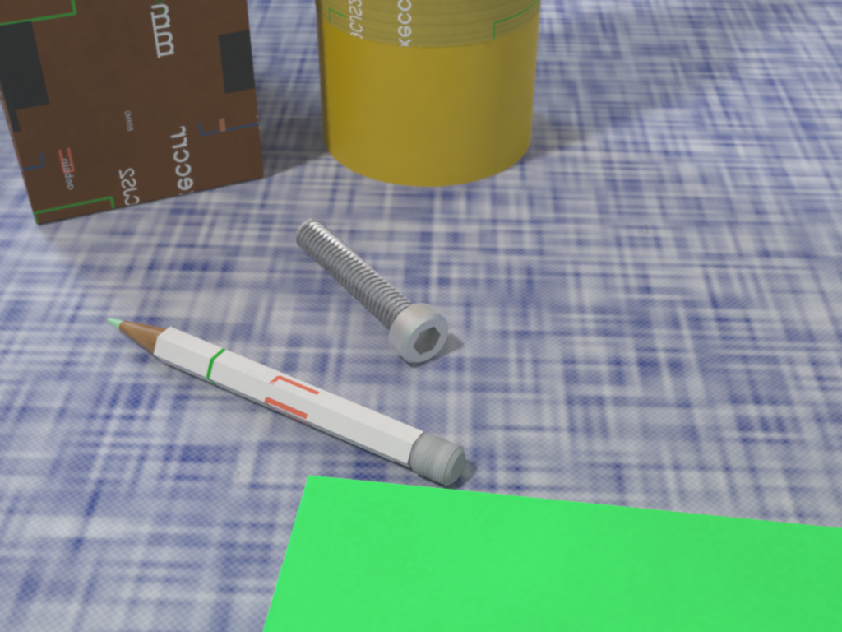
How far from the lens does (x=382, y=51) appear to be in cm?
27.7

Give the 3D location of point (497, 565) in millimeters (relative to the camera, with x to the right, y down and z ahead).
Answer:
(8, 27, 122)

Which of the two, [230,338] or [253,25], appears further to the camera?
[253,25]

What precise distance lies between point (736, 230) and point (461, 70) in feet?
0.26

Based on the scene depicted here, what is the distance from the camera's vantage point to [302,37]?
37.4 cm

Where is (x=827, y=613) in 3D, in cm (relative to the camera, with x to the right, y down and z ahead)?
(4.3, 3.1, 11.7)

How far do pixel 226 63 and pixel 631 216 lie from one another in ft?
0.36

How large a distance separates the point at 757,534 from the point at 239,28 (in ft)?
0.64

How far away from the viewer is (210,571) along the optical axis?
19.6 centimetres

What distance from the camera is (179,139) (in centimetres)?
28.5

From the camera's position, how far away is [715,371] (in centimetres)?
23.9

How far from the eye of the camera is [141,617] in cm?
18.9

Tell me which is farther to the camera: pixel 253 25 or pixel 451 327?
pixel 253 25

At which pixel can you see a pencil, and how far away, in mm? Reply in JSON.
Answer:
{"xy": [302, 401], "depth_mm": 221}

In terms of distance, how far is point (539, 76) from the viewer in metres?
0.35

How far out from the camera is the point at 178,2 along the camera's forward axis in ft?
0.87

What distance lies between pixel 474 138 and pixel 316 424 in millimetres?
105

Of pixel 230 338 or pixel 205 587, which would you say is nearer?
pixel 205 587
